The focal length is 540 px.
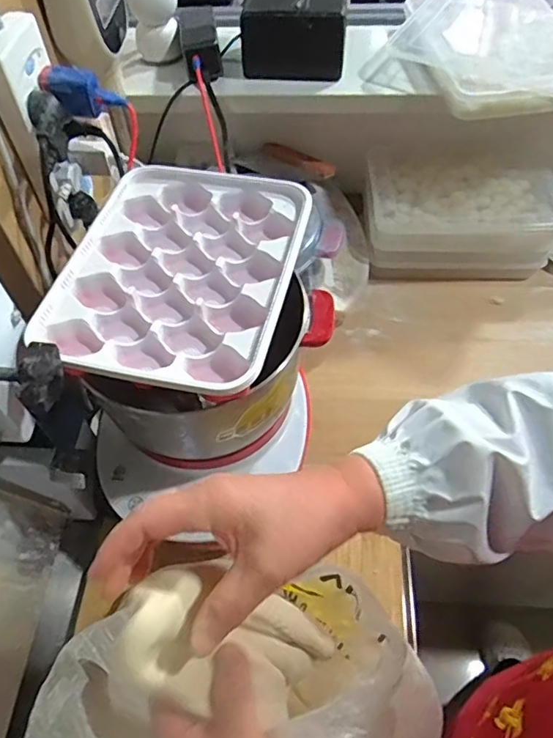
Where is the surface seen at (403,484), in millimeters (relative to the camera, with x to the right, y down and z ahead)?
(75, 68, 320)

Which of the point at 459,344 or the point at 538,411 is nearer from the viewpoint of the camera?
the point at 538,411

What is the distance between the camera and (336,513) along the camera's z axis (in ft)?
0.998

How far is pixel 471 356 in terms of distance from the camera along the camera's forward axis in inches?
33.58

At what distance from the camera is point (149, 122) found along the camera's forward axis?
0.808 m

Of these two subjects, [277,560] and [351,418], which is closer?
[277,560]

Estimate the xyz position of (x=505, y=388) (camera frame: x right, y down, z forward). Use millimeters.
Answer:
(148, 13, 353)

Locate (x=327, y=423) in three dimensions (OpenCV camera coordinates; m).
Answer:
(0.073, 0.079, 0.772)

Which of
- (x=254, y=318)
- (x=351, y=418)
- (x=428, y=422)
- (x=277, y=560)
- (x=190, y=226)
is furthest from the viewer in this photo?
(x=351, y=418)

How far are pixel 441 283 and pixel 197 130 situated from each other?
0.482 metres

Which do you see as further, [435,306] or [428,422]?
[435,306]

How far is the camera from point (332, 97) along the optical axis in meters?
0.803

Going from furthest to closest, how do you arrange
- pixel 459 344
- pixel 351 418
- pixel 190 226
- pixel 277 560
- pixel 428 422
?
pixel 459 344
pixel 351 418
pixel 190 226
pixel 428 422
pixel 277 560

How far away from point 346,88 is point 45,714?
2.752 feet

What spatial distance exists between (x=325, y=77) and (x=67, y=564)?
768 mm

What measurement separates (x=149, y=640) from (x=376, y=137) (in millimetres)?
847

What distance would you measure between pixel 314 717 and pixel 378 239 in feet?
2.279

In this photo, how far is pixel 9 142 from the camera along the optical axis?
566 millimetres

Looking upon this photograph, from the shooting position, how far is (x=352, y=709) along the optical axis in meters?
0.358

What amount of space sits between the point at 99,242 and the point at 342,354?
422 mm

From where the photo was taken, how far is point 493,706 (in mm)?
339

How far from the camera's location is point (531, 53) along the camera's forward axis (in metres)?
0.817

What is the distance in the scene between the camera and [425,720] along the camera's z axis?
0.462m
